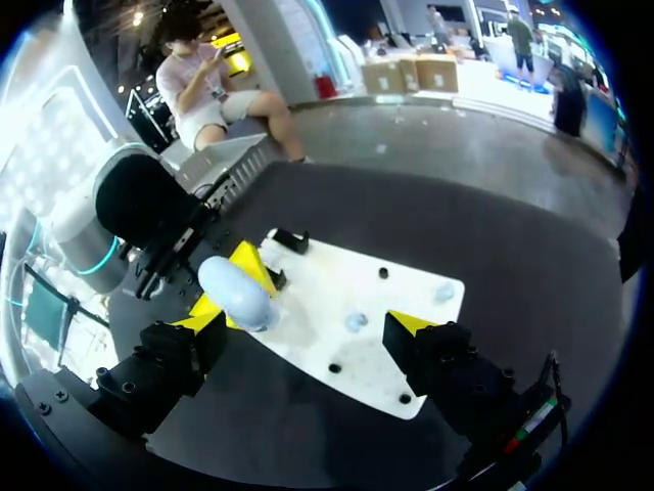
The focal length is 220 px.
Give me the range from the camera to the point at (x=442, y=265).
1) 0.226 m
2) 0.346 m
1) 0.226 m
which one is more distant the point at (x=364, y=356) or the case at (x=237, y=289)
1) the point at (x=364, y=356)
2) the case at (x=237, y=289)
1) the point at (x=364, y=356)
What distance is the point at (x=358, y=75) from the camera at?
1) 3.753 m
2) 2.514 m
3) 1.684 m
2) 2.514 m
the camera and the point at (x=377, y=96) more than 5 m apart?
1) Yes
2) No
2) No
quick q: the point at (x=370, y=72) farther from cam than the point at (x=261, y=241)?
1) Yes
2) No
1) Yes
